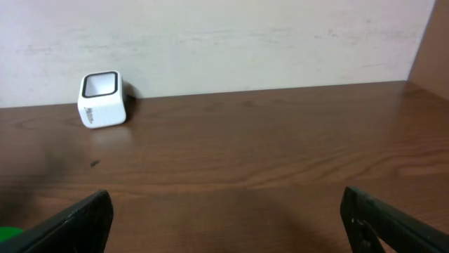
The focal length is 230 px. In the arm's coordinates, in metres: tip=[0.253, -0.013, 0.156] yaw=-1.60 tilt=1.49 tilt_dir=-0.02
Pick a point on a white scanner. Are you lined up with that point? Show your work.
White scanner: pixel (102, 98)
Going straight down, the gripper lands: below the image
Offset right in the image ≈ -0.255 m
Offset up in the image ≈ 0.360 m
Image right, in the arm's axes = (cos(yaw), sin(yaw)) = (cos(-1.60), sin(-1.60)) = (-0.029, -1.000)
Image up, in the arm's axes = (-sin(yaw), cos(yaw)) = (1.000, -0.029)
Move = offset right · image right + offset up · image up = -0.255 · (-0.029, -1.000) + 0.360 · (1.000, -0.029) = (0.367, 0.245) m
Target = tip + move = (0.253, -0.013) + (0.367, 0.245) = (0.620, 0.232) m
Length of the move = √(0.367² + 0.245²) = 0.441 m
Lined up (within 0.02 m)? 0.441 ≥ 0.02, so no
